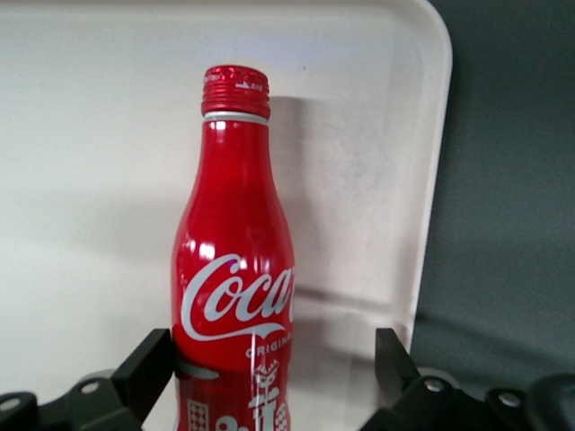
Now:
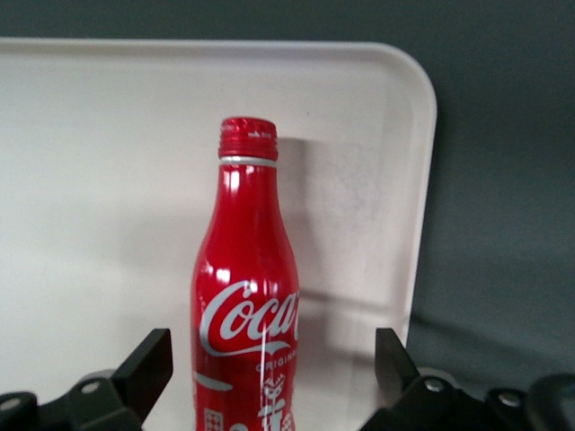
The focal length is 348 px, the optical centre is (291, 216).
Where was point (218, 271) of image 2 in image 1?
[201, 245]
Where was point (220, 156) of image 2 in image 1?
[203, 112]
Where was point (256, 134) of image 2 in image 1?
[245, 85]
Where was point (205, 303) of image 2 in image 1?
[186, 280]
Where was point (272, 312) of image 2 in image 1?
[264, 289]
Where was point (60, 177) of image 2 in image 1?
[30, 145]
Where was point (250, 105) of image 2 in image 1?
[238, 60]
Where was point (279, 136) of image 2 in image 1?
[272, 92]
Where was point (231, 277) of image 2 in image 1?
[216, 250]
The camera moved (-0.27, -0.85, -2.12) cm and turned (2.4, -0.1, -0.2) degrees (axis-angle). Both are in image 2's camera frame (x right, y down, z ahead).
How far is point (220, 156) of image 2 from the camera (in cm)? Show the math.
In image 1: (203, 112)
Lens distortion: small
Corrected for the turn = (203, 112) rotated by (-2.4, 0.1, 0.2) degrees = (205, 127)
Disparity in y = 127 − 156 = -29 px
Pixels from centre = 127 − 216 = -89 px
Depth = (focal length × move down − pixels from centre × move ahead) ÷ disparity = (348 × (-0.85) − (-89) × (-2.12)) ÷ (-29) = (-295.8 − 188.68) ÷ (-29) = -484.48 ÷ (-29) = 16.7 cm
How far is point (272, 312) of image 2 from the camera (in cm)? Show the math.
In image 1: (264, 289)
Lens distortion: small
Corrected for the turn = (264, 289) rotated by (-2.4, 0.1, 0.2) degrees = (264, 304)
Disparity in x = 264 − 272 = -8 px, too small to triangulate
Depth ≈ 14.5 cm
